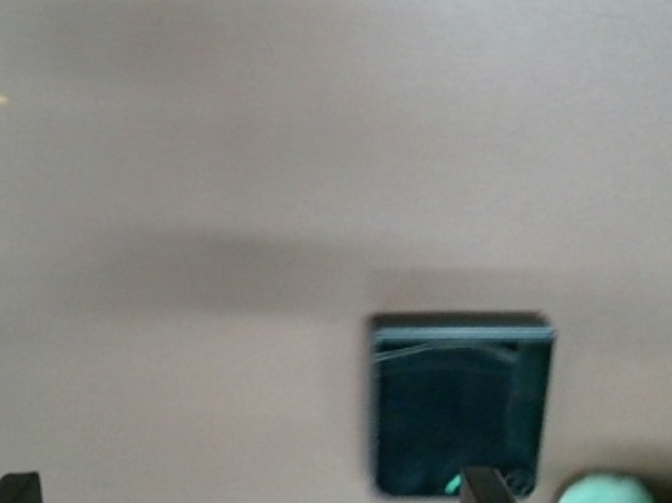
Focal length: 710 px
[INFO] less depth (point column 218, row 41 vs the phone located at column 460, row 401): Point column 218, row 41.
[INFO] distance camera to point column 200, row 412: 304 millimetres.
[INFO] estimated depth of point column 132, row 434: 307 millimetres.
